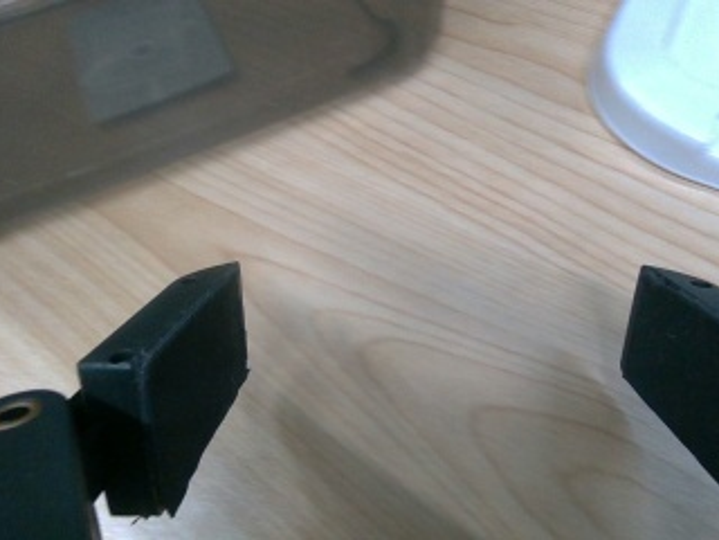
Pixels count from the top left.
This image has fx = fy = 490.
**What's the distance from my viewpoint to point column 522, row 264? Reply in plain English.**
From the lens, point column 522, row 264 is about 12.2 centimetres away.

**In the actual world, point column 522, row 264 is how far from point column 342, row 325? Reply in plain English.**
Point column 522, row 264 and point column 342, row 325 sit about 4.8 centimetres from each other.

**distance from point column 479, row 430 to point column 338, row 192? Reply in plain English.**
Straight-line distance, point column 479, row 430 to point column 338, row 192: 7.5 centimetres.

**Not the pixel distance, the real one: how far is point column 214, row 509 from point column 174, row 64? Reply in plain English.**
The Euclidean distance from point column 214, row 509 to point column 174, row 64 measures 15.2 centimetres.

